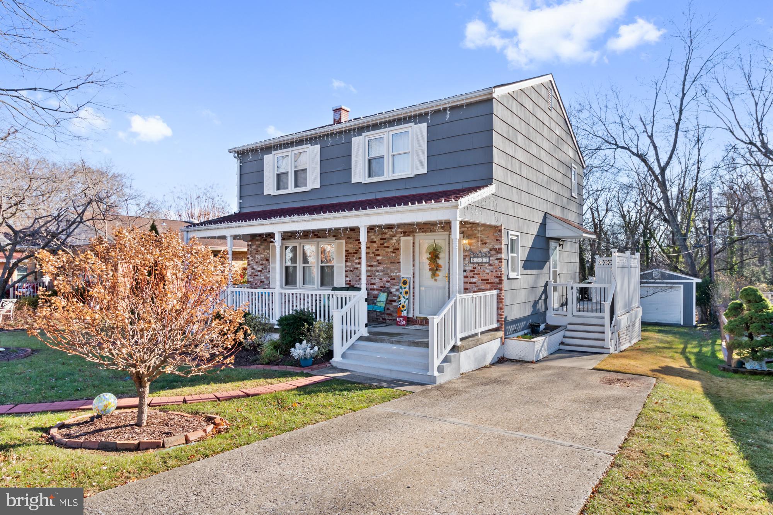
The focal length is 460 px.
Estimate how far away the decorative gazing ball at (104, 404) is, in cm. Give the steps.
Edges: (92, 404), (117, 404)
Real size ~ 29.8 cm
Size in the image = 117 - 92 = 25 px
Distance = focal length * real size / size in the image = 460 * 29.8 / 25 = 548.3 cm
